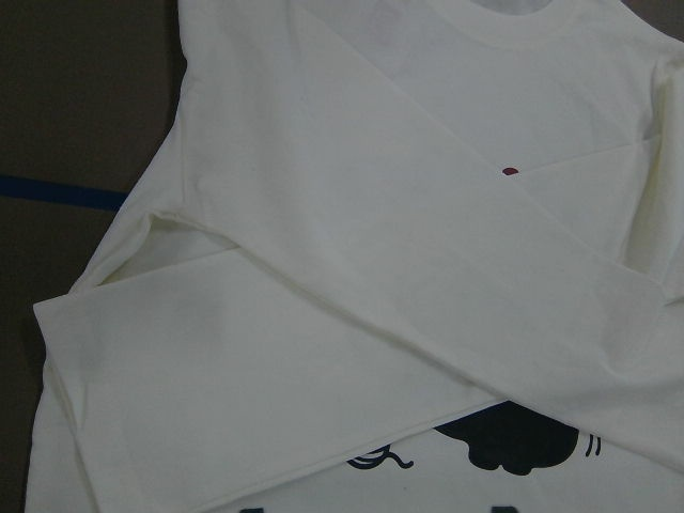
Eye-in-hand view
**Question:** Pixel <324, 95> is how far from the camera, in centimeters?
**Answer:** 30.6 cm

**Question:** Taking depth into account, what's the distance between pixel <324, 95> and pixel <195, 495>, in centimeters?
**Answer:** 23.3 cm

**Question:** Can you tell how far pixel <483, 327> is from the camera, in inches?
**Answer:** 12.5 in

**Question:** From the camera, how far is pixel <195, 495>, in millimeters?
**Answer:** 241 mm

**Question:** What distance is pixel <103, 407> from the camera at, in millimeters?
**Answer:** 232 mm

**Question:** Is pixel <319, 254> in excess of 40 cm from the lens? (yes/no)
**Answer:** no

